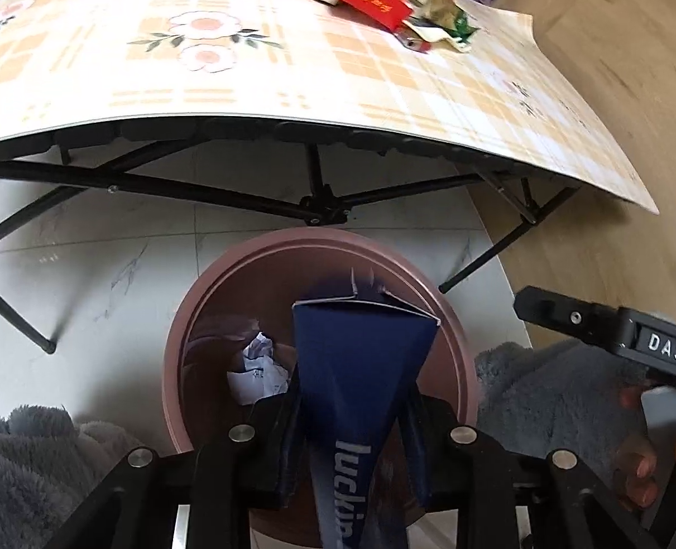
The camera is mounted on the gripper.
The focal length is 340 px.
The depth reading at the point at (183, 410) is 0.20 m.
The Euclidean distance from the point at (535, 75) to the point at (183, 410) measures 0.54 m.
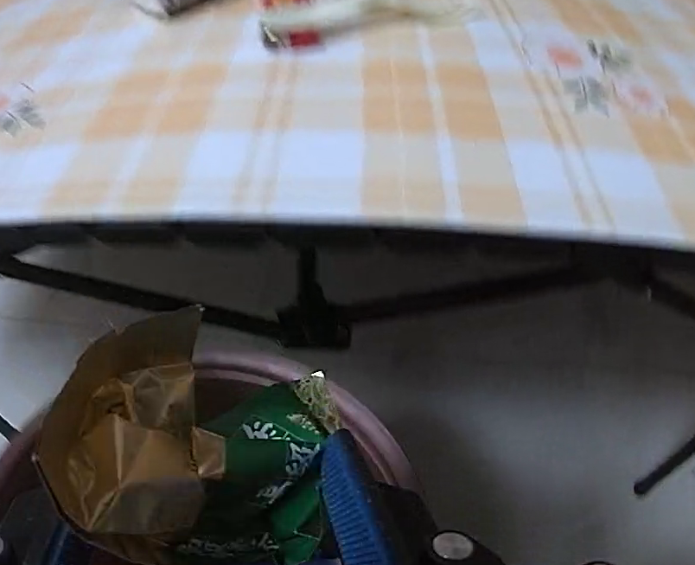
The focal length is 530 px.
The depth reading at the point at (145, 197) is 0.16 m.
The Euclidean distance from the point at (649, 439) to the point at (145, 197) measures 0.69 m.
